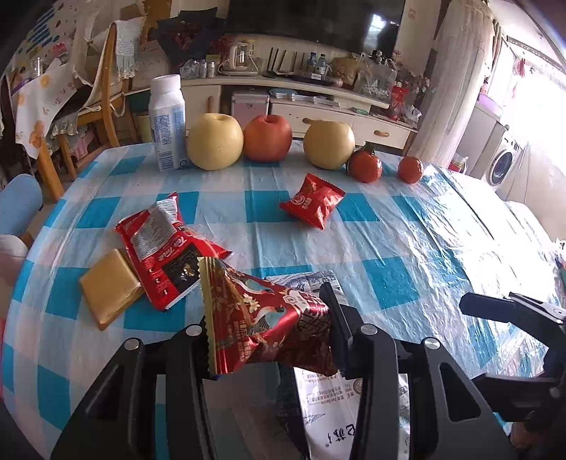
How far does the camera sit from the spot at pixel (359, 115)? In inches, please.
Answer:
Roughly 49.3 in.
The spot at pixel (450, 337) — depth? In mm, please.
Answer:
It's roughly 158 mm from the lens.
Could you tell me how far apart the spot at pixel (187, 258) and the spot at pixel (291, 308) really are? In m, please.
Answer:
Estimated: 0.119 m.
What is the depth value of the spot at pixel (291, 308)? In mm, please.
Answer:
Estimated at 83 mm.
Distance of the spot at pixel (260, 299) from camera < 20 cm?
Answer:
Yes
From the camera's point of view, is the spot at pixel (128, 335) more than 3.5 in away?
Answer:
Yes
